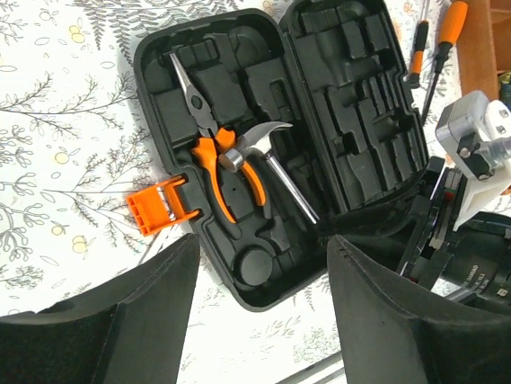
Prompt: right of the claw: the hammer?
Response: no

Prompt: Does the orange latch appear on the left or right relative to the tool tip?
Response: left

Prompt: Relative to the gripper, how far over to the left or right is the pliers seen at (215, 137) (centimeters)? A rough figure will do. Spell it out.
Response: four centimetres to the left

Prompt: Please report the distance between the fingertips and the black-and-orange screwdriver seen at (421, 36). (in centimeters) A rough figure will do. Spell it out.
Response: forty-three centimetres

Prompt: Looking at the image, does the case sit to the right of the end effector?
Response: yes

